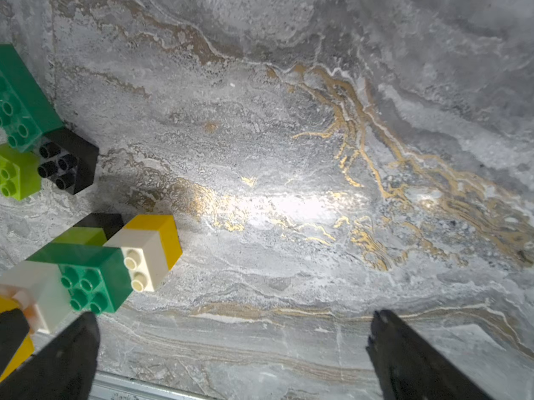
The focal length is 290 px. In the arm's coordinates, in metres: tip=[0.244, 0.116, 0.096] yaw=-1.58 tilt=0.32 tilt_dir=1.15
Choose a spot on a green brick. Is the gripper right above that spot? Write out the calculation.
Green brick: pixel (0, 78)
Going straight down, the gripper lands at: (283, 203)
Offset right in the picture ≈ -0.192 m
Offset up in the picture ≈ 0.066 m
Picture right, in the arm's axes = (cos(yaw), sin(yaw)) = (cos(-1.58), sin(-1.58)) = (-0.009, -1.000)
Picture up, in the arm's axes = (-sin(yaw), cos(yaw)) = (1.000, -0.009)
Move = offset right × picture right + offset up × picture up = -0.192 × (-0.009, -1.000) + 0.066 × (1.000, -0.009) = (0.068, 0.191) m
Target = tip + move = (0.244, 0.116) + (0.068, 0.191) = (0.312, 0.307) m
Distance to move = √(0.068² + 0.191²) = 0.203 m
Lined up (within 0.02 m)? 0.203 ≥ 0.02, so no
